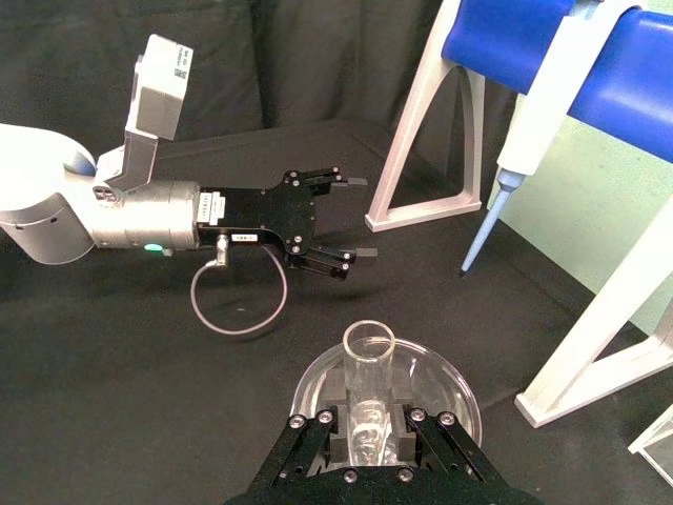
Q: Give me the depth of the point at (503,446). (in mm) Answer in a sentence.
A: It's roughly 319 mm from the lens.
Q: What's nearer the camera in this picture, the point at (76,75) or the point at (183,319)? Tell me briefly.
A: Looks like the point at (183,319).
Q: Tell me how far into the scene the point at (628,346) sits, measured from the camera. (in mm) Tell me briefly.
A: 389 mm from the camera.
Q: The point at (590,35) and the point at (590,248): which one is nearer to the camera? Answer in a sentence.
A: I'd say the point at (590,35).
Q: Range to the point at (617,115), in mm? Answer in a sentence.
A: It's 264 mm away.
